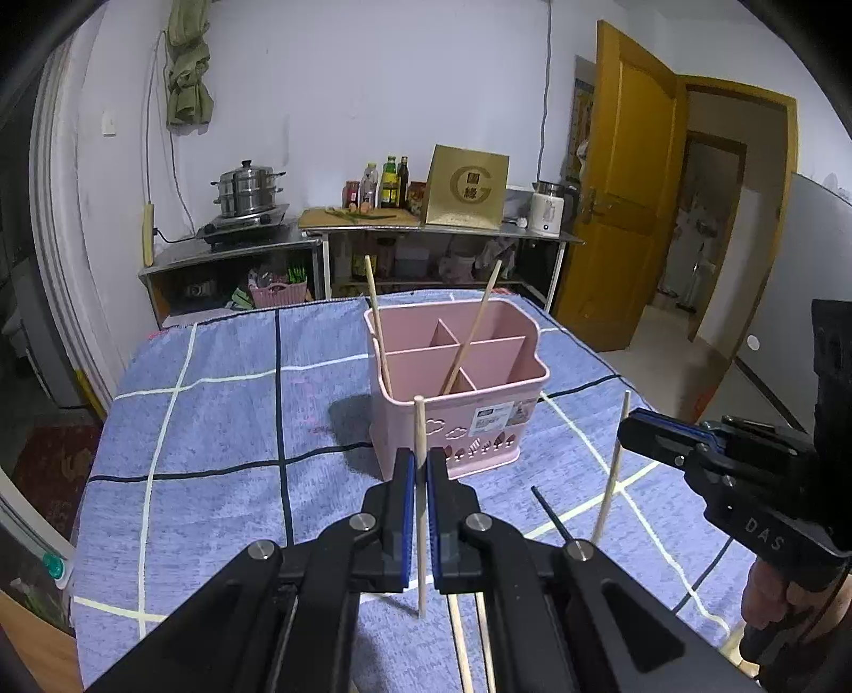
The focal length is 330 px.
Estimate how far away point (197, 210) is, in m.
1.159
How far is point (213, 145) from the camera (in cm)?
100.3
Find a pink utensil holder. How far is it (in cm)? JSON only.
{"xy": [276, 294], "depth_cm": 111.3}
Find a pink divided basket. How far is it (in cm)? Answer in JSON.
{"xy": [477, 422], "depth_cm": 27.2}
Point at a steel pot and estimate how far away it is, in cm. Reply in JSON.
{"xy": [246, 188], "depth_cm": 95.5}
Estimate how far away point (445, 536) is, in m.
0.075
